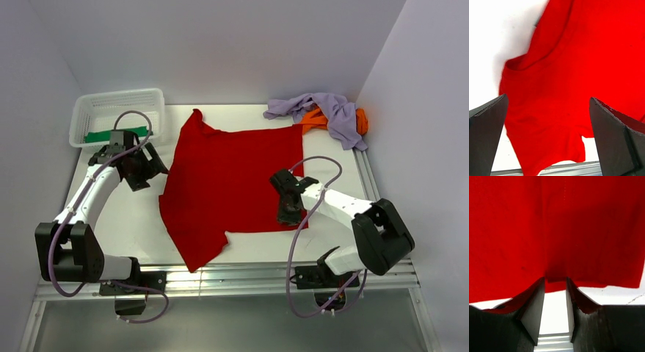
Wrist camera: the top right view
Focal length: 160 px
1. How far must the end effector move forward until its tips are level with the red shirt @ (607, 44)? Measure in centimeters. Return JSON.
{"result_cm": 16.2}
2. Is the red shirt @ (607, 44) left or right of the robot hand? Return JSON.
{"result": "right"}
